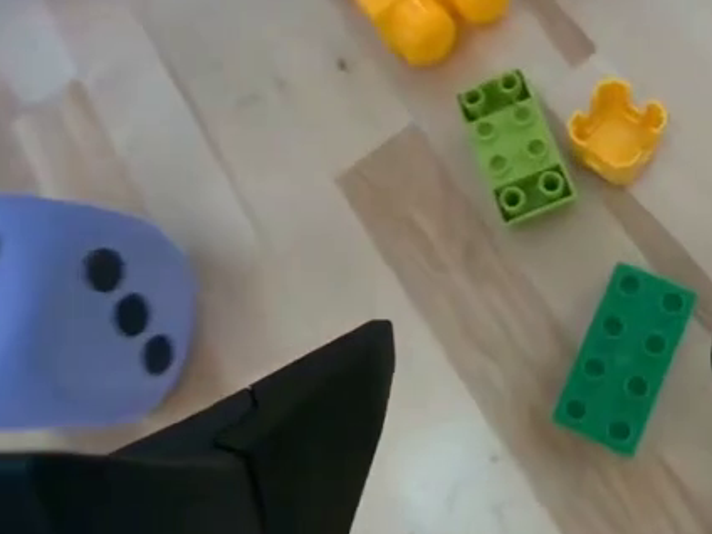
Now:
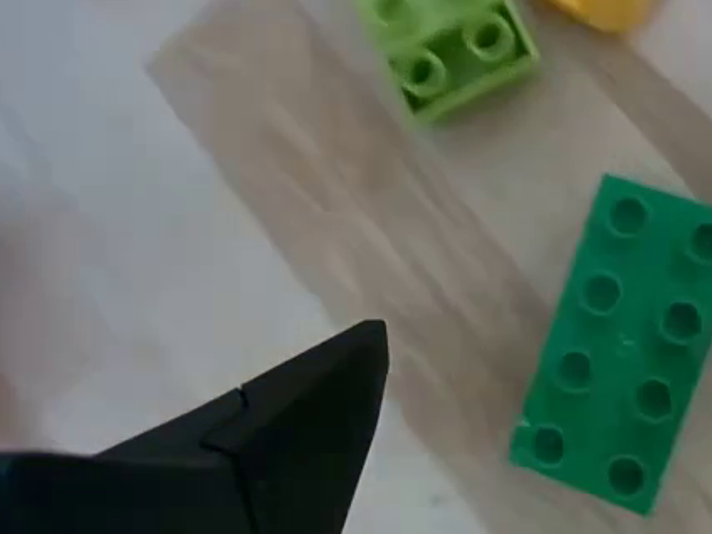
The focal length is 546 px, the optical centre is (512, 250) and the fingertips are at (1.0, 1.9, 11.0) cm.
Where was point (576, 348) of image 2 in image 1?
[596, 356]
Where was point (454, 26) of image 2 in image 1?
[532, 175]
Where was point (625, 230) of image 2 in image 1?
[628, 293]
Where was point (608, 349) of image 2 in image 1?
[614, 357]
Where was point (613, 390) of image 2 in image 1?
[616, 380]
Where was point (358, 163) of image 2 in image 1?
[462, 247]
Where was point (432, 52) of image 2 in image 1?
[519, 188]
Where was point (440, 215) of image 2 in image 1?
[509, 280]
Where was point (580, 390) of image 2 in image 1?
[597, 379]
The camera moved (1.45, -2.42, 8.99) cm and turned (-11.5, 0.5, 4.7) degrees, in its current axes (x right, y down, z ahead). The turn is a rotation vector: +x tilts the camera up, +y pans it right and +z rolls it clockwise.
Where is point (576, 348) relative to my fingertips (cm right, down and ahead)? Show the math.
Same point in image 1: (596, 356)
Lens distortion: small
With the camera's turn undone = (596, 356) rotated by (11.5, -0.5, -4.7) degrees = (594, 238)
Shift in y = 238 - 348 = -110 px
Pixels from centre = 238 - 250 = -12 px
Depth = (focal length * move down - pixels from centre * move ahead) / shift = (546 * (-2.42) - (-12) * 8.99) / (-110) = (-1321.32 - (-107.88)) / (-110) = -1213.44 / (-110) = 11.0 cm
Right of the camera = (x - centre x) * depth / focal length = (576 - 512) * 11.0 / 546 = 1.3 cm
Down from the camera = (y - centre y) * depth / focal length = (348 - 250) * 11.0 / 546 = 2.0 cm
Offset = (right, down, depth) - fingertips = (1.3, 2.0, 11.0) - (1.0, 1.9, 11.0) = (0.3, 0.1, 0.0) cm
If I closed now, would that point be between the fingertips? yes
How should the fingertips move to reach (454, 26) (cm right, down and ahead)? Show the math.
Same point in image 1: (532, 175)
Lens distortion: small
With the camera's turn undone = (532, 175) rotated by (11.5, -0.5, -4.7) degrees = (517, 57)
Shift in x = 517 - 454 = 63 px
Pixels from centre = 517 - 512 = 5 px
Depth = (focal length * move right - pixels from centre * move ahead) / shift = (546 * 1.45 - 5 * 8.99) / 63 = (791.7 - 44.95) / 63 = 746.75 / 63 = 11.9 cm
Right of the camera = (x - centre x) * depth / focal length = (454 - 512) * 11.9 / 546 = -1.3 cm
Down from the camera = (y - centre y) * depth / focal length = (26 - 250) * 11.9 / 546 = -4.9 cm
Offset = (right, down, depth) - fingertips = (-1.3, -4.9, 11.9) - (1.0, 1.9, 11.0) = (-2.3, -6.8, 0.9) cm
If I closed now, would that point be between the fingertips? no
